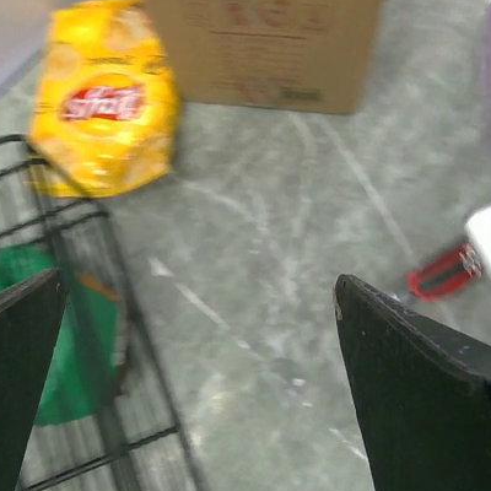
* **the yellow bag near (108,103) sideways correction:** 0.11 metres left
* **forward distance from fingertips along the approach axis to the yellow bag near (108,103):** 0.33 metres
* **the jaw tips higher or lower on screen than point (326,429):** higher
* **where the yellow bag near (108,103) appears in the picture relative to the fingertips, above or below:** above
